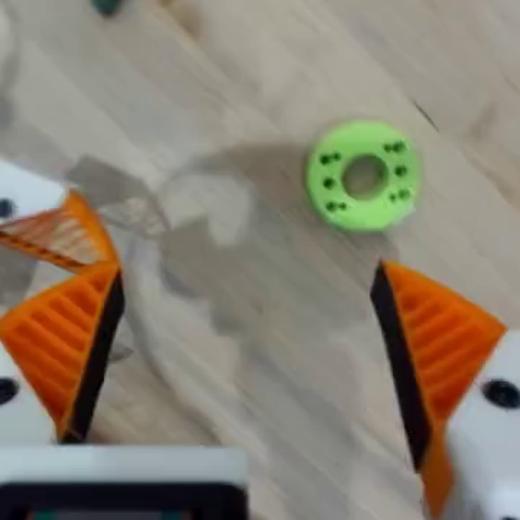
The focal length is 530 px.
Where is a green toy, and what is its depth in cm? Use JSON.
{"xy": [367, 142], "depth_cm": 41.3}
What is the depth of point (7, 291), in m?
0.452
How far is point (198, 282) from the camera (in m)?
0.451
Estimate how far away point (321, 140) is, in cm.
43.2
